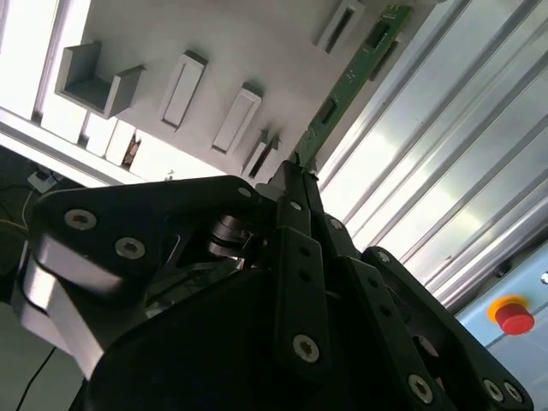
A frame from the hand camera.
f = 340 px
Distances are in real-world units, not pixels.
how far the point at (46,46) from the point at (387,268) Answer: 0.290 m
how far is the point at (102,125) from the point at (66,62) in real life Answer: 0.073 m
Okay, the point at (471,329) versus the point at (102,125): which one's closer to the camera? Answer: The point at (102,125)
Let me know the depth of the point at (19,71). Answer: 0.265 m
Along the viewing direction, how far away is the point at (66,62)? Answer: 0.218 m
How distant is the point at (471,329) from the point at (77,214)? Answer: 0.386 m
